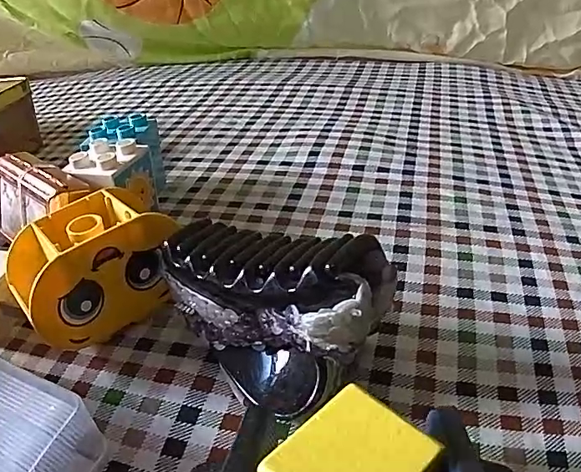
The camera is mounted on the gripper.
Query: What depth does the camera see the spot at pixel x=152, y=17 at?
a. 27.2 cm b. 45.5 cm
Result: b
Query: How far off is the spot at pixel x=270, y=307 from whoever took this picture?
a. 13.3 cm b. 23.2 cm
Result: a
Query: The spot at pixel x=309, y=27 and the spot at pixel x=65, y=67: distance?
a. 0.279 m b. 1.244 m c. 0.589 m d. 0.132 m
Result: a
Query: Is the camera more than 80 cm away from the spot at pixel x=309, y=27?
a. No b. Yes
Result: a
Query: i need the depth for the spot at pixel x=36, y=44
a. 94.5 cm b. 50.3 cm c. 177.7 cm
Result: b
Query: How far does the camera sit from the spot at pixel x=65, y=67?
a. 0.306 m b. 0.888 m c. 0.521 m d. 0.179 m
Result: c
